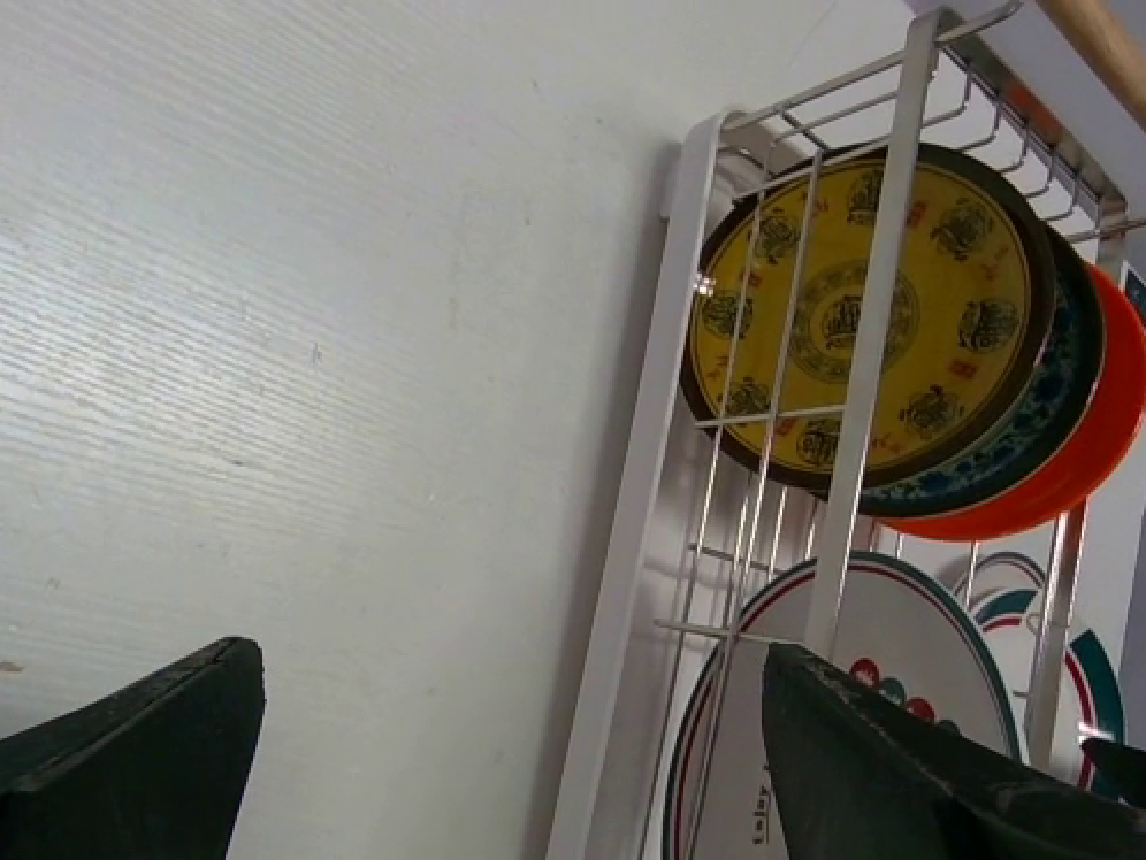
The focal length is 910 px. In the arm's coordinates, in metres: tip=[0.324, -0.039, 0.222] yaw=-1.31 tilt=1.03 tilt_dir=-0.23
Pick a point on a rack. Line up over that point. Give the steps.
Rack: at (673, 493)
Spot straight below the gripper: (157, 596)
Offset right in the image ≈ 0.236 m
Offset up in the image ≈ 0.044 m
Image right, in the arm's axes = (cos(yaw), sin(yaw)) = (cos(-1.31), sin(-1.31)) = (0.258, -0.966)
Image up, in the arm's axes = (-sin(yaw), cos(yaw)) = (0.966, 0.258)
Move = offset right × image right + offset up × image up = 0.236 × (0.258, -0.966) + 0.044 × (0.966, 0.258) = (0.103, -0.217) m
Target = tip + move = (0.324, -0.039) + (0.103, -0.217) = (0.427, -0.256) m
Distance to move = √(0.103² + (-0.217)²) = 0.240 m
Lined up already (within 0.02 m)? 0.240 ≥ 0.02, so no
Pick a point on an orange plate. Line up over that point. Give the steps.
Orange plate: at (1087, 461)
Spot straight below the gripper: (157, 596)
Offset right in the image ≈ 0.339 m
Offset up in the image ≈ 0.056 m
Image right, in the arm's axes = (cos(yaw), sin(yaw)) = (cos(-1.31), sin(-1.31)) = (0.258, -0.966)
Image up, in the arm's axes = (-sin(yaw), cos(yaw)) = (0.966, 0.258)
Move = offset right × image right + offset up × image up = 0.339 × (0.258, -0.966) + 0.056 × (0.966, 0.258) = (0.142, -0.313) m
Target = tip + move = (0.324, -0.039) + (0.142, -0.313) = (0.466, -0.352) m
Distance to move = √(0.142² + (-0.313)²) = 0.344 m
Lined up already (within 0.02 m)? 0.344 ≥ 0.02, so no
